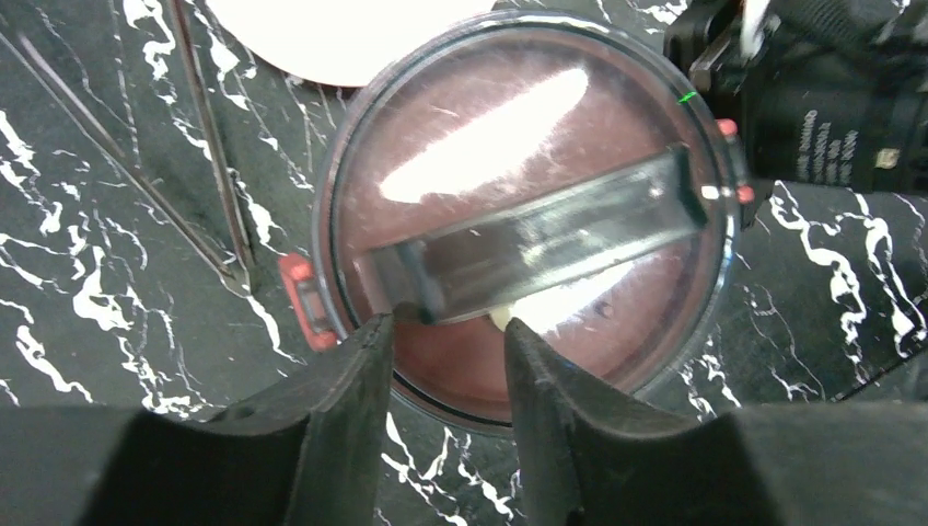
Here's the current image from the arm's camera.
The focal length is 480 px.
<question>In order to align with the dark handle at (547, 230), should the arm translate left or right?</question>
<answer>right</answer>
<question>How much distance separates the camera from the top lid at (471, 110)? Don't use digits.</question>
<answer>sixteen centimetres</answer>
